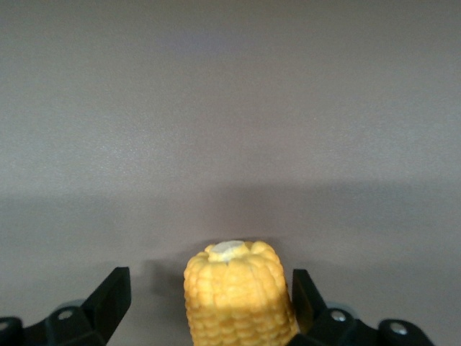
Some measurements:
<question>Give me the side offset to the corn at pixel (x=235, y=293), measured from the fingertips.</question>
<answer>12 millimeters to the right</answer>
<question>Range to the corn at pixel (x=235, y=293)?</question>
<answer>Roughly 125 millimeters</answer>
